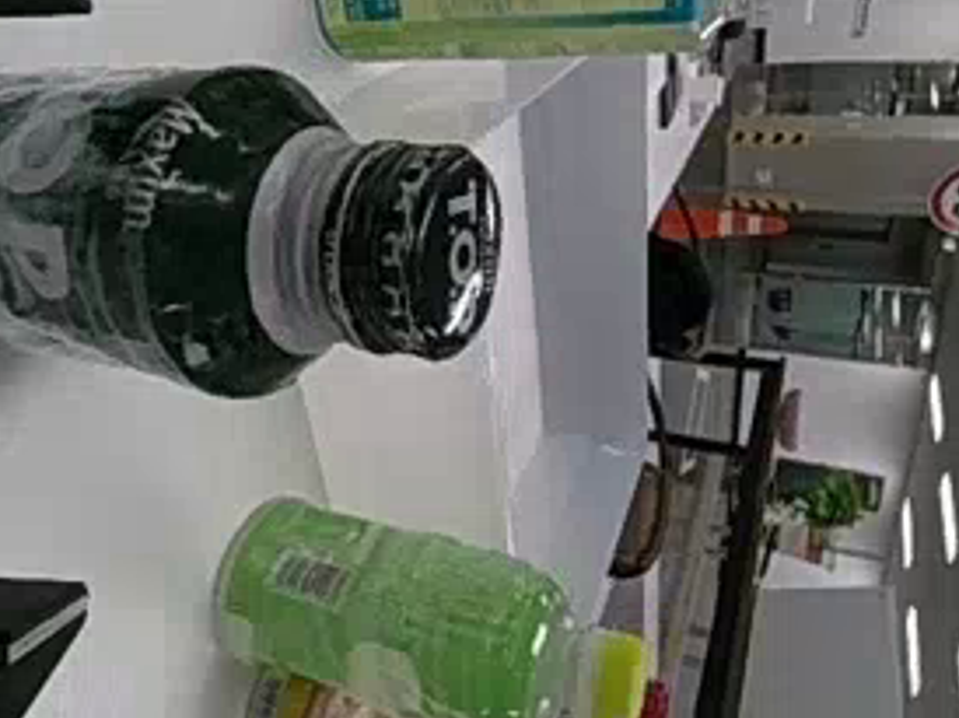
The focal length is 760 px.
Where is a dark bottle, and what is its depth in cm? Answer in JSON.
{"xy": [145, 222], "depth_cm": 12.1}
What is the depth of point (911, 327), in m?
8.665
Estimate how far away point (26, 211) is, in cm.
13.0
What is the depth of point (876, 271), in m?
8.820
